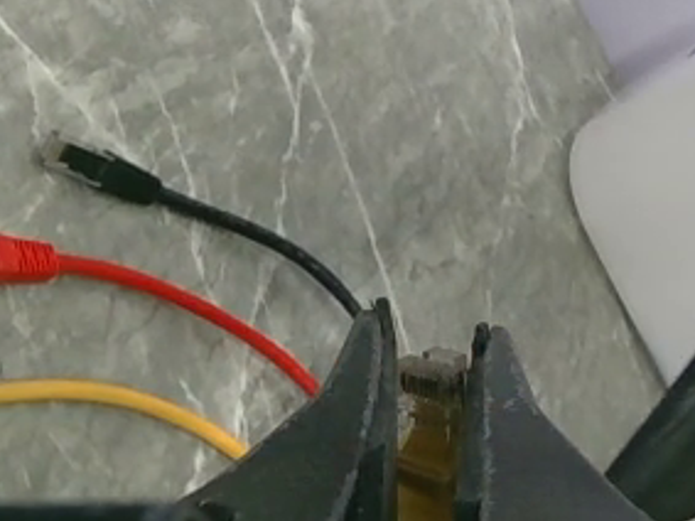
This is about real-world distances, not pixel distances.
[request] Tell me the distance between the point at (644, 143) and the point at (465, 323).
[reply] 188 mm
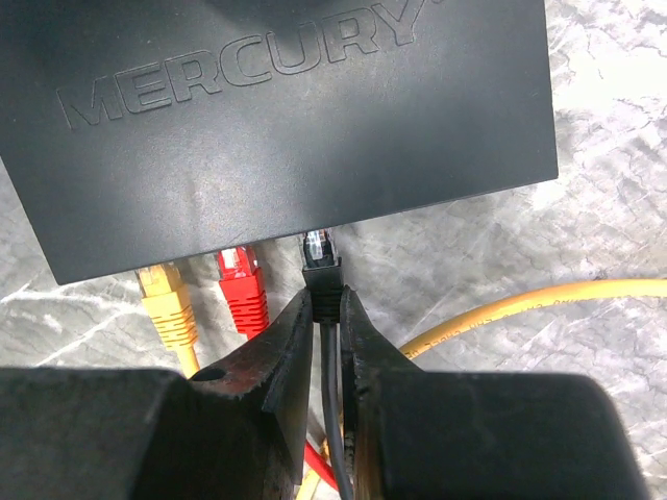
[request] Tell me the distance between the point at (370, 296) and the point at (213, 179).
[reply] 72 mm
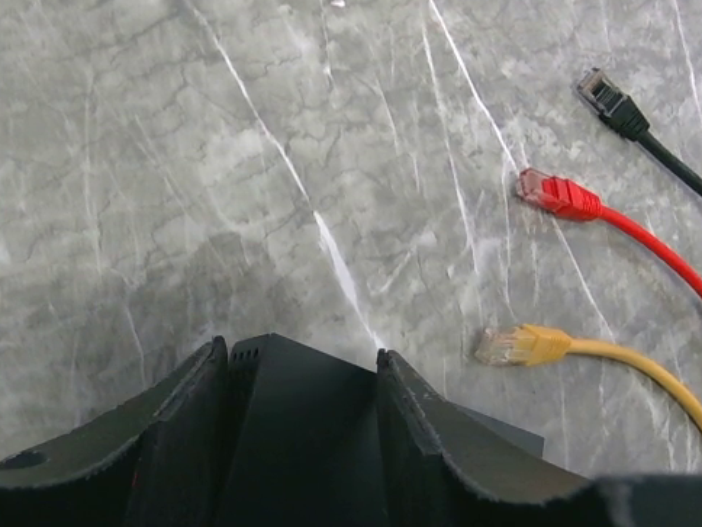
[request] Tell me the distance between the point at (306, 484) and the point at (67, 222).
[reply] 89 mm
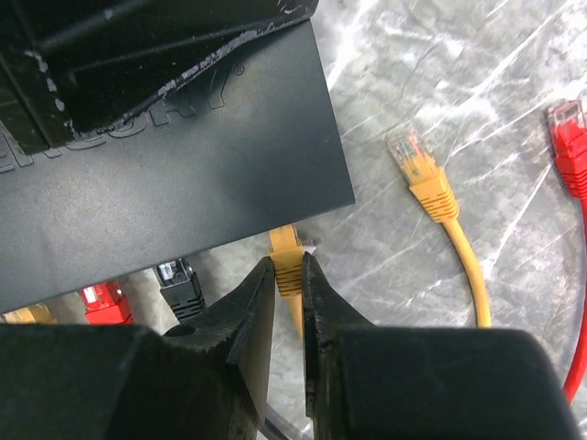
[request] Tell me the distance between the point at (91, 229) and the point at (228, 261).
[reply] 56 mm
